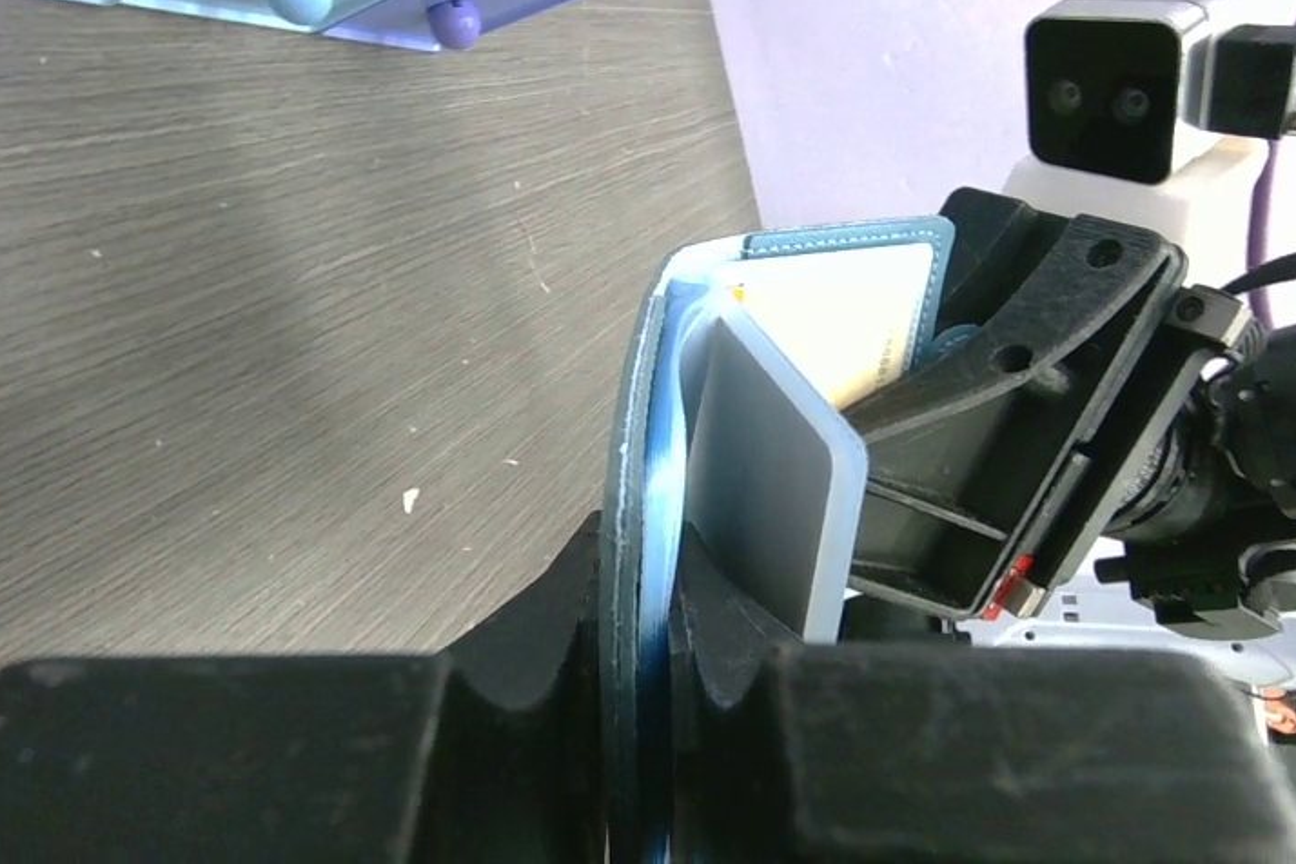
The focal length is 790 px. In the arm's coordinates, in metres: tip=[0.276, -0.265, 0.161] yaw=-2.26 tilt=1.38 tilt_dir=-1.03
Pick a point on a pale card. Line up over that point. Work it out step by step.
Pale card: pixel (763, 483)
Going straight down, the gripper lands at: (176, 574)
Offset right in the image ≈ -0.021 m (measured in the arm's xy plane; from this camera angle, the point appears right of the landing spot)
Offset up in the image ≈ 0.000 m
Image right, in the arm's axes = (cos(yaw), sin(yaw)) = (cos(-2.26), sin(-2.26)) = (-0.636, -0.772)
Image up, in the arm's axes = (-sin(yaw), cos(yaw)) = (0.772, -0.636)
Move = offset right × image right + offset up × image up = -0.021 × (-0.636, -0.772) + 0.000 × (0.772, -0.636) = (0.013, 0.016) m
Target = tip + move = (0.276, -0.265) + (0.013, 0.016) = (0.289, -0.249) m
Distance to move = √(0.013² + 0.016²) = 0.021 m
Lined up already (within 0.02 m)? 0.021 ≥ 0.02, so no
